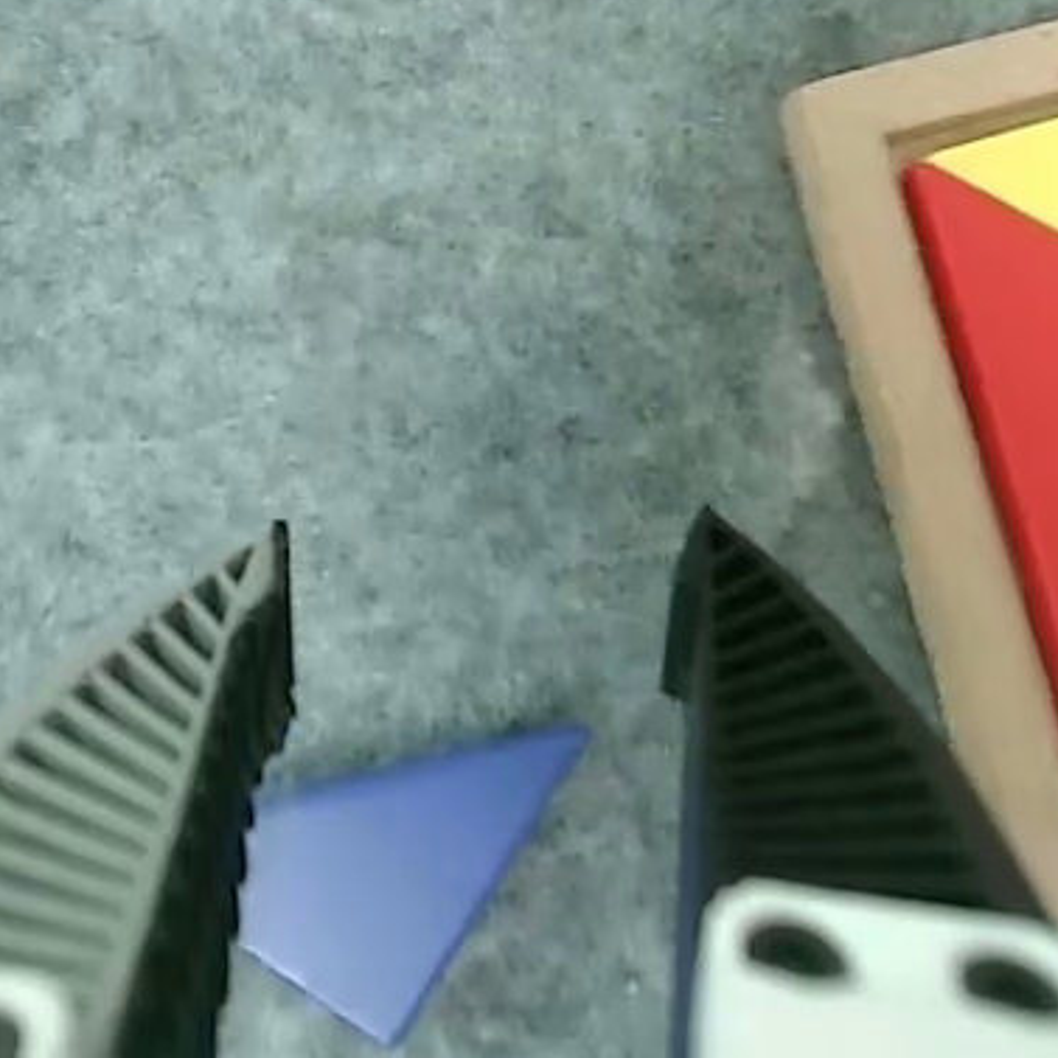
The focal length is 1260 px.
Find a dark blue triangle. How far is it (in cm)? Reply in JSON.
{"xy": [385, 862], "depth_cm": 16.9}
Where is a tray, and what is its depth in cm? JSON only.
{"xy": [857, 245], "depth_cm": 17.6}
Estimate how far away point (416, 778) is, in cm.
17.1
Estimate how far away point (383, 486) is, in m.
0.18
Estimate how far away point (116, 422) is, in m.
0.18
